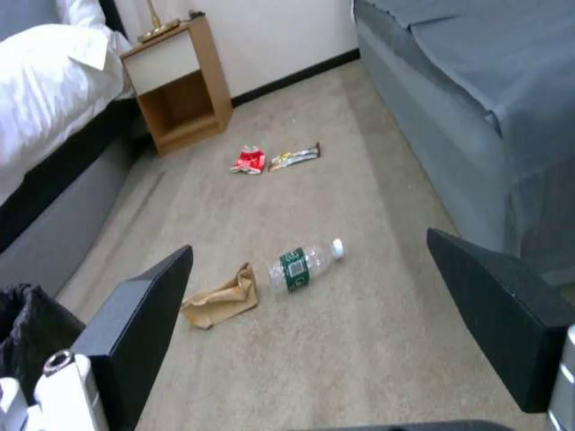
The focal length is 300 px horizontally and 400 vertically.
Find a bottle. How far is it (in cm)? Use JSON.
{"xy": [300, 265], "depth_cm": 65.9}
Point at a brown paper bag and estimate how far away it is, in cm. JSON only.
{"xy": [206, 309], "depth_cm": 68.7}
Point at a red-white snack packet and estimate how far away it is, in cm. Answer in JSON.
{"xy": [250, 162], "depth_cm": 122.0}
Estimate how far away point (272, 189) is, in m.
1.045
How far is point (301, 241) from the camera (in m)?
0.800
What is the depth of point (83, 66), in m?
1.250
